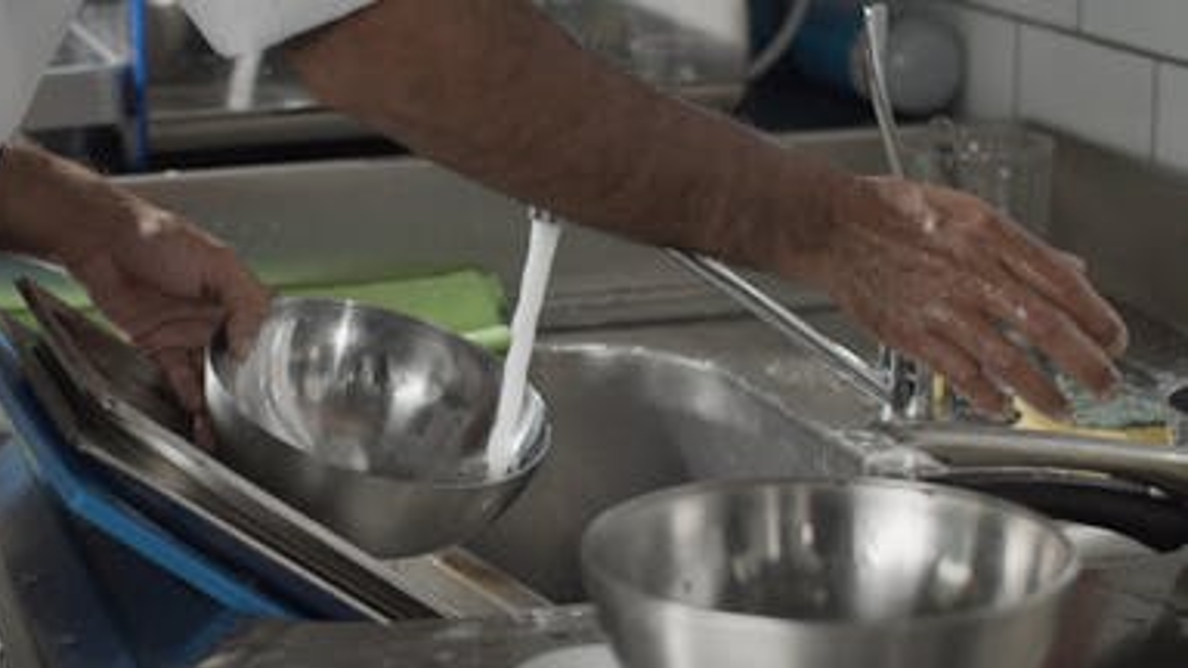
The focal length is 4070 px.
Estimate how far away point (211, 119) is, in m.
3.390
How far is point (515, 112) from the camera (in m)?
2.337
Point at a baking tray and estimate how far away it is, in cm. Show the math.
Location: (227, 499)
Opposite edges: (4, 326), (549, 604)
Apparent size = sqrt((549 - 4)^2 + (604 - 326)^2) = 612 px
True size: about 36.4 cm
Depth = focal length * true size / apparent size = 4070 * 36.4 / 612 = 242.1 cm
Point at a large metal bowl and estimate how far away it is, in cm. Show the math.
Location: (830, 610)
Opposite edges: (595, 598), (1059, 616)
Apparent size = sqrt((1059 - 595)^2 + (616 - 598)^2) = 464 px
True size: about 22.9 cm
Depth = focal length * true size / apparent size = 4070 * 22.9 / 464 = 200.9 cm
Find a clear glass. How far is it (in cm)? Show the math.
Location: (988, 165)
Opposite edges: (904, 137), (1050, 187)
Apparent size = sqrt((1050 - 904)^2 + (187 - 137)^2) = 154 px
True size: about 12.1 cm
Depth = focal length * true size / apparent size = 4070 * 12.1 / 154 = 319.8 cm
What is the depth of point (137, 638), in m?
2.336
